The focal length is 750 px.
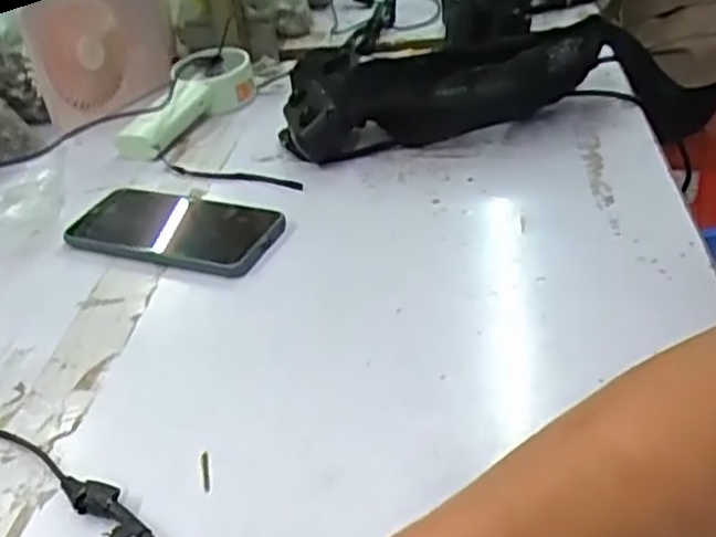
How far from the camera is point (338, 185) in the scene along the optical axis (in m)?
0.598

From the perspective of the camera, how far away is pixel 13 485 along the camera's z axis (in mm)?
390

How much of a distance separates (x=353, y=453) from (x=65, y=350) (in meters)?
0.206

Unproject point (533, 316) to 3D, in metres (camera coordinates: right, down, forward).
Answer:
(0.105, 0.029, 0.454)

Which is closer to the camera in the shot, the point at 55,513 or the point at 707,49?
the point at 55,513

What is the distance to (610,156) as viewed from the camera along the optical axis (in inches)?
23.83

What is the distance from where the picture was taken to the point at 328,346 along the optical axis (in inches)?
17.86

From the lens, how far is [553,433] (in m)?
0.260

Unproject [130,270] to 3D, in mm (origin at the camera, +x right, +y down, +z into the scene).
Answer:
(-161, 1, 534)

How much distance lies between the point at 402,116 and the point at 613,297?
0.829 ft

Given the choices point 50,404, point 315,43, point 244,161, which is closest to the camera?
point 50,404

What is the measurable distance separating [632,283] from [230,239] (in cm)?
27.3

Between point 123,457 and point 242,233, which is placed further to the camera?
point 242,233

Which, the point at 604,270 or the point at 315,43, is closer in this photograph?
the point at 604,270

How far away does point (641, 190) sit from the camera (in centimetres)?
54.8

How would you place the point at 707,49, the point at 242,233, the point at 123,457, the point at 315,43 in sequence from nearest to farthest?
the point at 123,457 < the point at 242,233 < the point at 315,43 < the point at 707,49

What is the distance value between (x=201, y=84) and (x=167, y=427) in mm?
397

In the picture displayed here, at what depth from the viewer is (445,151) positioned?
62.3 cm

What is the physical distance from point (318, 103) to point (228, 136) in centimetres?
12.5

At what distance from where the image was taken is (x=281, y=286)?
19.52 inches

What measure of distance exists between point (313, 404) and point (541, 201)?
247 millimetres

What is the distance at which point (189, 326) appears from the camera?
0.479 metres

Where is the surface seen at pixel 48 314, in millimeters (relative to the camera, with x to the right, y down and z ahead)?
(-205, 30, 499)
